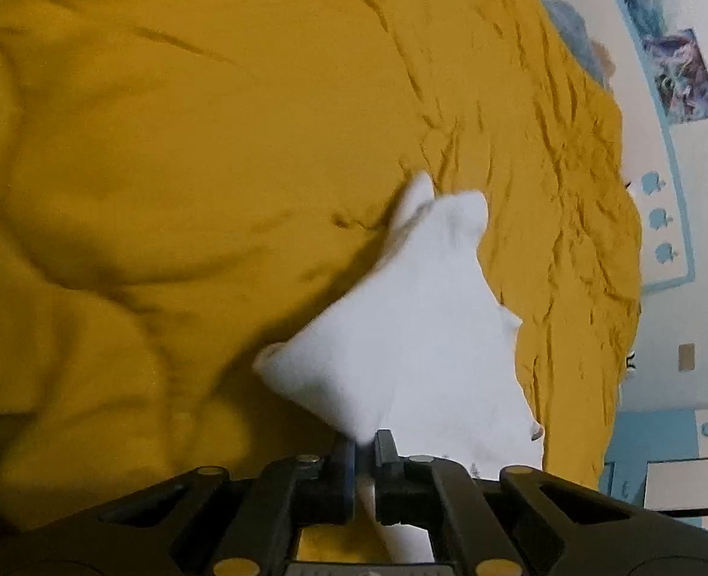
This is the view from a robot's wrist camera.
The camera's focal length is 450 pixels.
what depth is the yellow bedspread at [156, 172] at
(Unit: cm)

14.4 centimetres.

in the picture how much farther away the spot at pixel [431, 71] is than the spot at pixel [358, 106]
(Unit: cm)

Something like 14.7 centimetres.

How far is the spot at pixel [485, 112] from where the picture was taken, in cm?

The spot at pixel [485, 112] sits about 56.7 centimetres away.

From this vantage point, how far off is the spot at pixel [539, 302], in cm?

62.7 centimetres.

